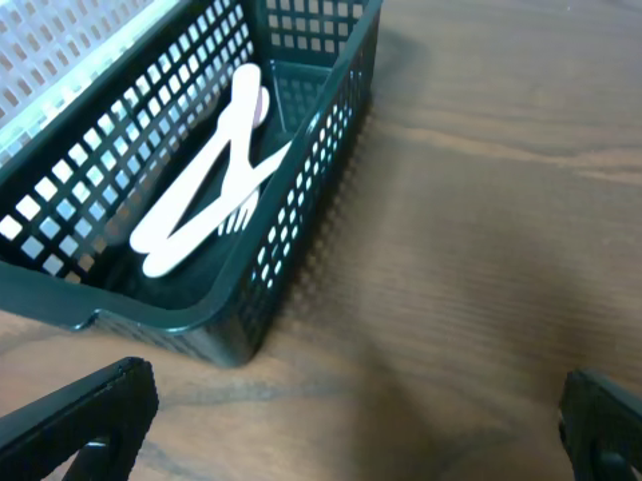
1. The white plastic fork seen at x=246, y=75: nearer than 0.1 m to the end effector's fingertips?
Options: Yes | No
No
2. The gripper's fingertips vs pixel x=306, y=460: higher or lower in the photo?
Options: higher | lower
higher
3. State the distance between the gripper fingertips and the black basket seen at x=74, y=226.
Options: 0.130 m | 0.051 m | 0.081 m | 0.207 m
0.207 m
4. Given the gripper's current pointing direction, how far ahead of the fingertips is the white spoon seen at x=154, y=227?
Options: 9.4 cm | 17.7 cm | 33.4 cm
17.7 cm
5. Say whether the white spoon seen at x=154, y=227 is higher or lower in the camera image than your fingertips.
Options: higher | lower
higher
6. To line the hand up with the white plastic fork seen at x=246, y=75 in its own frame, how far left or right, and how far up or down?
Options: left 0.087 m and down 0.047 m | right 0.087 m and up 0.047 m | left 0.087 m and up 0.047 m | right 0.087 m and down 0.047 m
left 0.087 m and up 0.047 m
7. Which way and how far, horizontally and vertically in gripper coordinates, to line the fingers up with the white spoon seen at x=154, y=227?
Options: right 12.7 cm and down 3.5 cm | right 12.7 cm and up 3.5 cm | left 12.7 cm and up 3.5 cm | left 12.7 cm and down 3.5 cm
left 12.7 cm and down 3.5 cm
